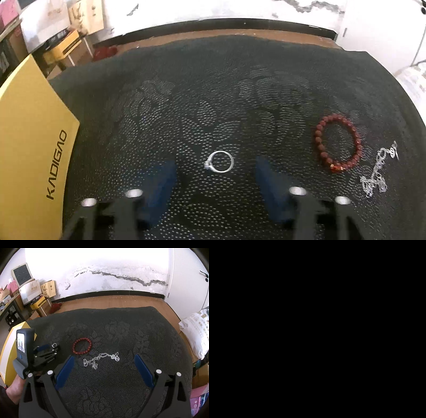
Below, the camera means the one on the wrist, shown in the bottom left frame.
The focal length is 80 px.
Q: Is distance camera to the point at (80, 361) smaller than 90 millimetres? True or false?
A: false
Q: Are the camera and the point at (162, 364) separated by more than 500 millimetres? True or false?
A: false
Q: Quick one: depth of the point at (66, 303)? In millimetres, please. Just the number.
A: 1422
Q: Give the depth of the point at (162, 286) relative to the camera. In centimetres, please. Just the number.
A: 108.2
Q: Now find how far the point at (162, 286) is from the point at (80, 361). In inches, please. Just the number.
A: 71.5
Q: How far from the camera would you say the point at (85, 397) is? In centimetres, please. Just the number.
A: 15.4
